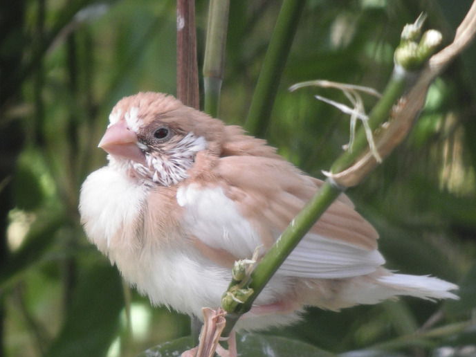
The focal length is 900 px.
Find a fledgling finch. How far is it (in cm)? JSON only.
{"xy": [223, 217], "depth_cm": 24.0}
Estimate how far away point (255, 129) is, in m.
0.25
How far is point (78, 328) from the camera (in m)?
0.34
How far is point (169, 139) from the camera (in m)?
0.26
